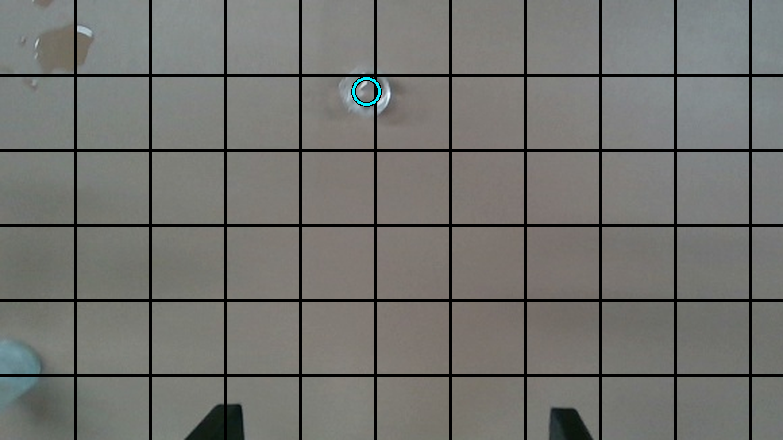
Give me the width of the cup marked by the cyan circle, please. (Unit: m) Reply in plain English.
The physical width of the cup marked by the cyan circle comes out to 0.058 meters.
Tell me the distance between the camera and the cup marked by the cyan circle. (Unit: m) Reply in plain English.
Seen from the camera, the cup marked by the cyan circle lies at a depth of 0.589 meters.
